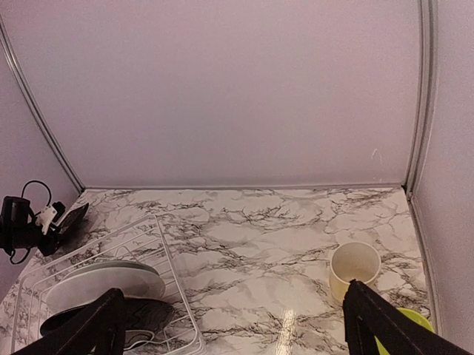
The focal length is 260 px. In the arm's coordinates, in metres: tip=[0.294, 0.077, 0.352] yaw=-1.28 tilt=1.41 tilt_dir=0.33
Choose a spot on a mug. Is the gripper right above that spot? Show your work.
Mug: at (355, 266)
Going straight down, the gripper lands: below the picture
Error right in the picture: about 0.151 m
Error up in the picture: about 0.173 m
Picture right, in the arm's axes = (cos(yaw), sin(yaw)) = (cos(-1.28), sin(-1.28)) = (0.287, -0.958)
Picture up, in the arm's axes = (-sin(yaw), cos(yaw)) = (0.958, 0.287)
Move = error right * picture right + error up * picture up = 0.151 * (0.287, -0.958) + 0.173 * (0.958, 0.287) = (0.209, -0.095) m
Goal = tip + move = (0.294, 0.077) + (0.209, -0.095) = (0.503, -0.018) m
Distance to move = sqrt(0.209^2 + (-0.095)^2) = 0.230 m
Lined up (within 0.02 m)? 0.230 >= 0.02, so no
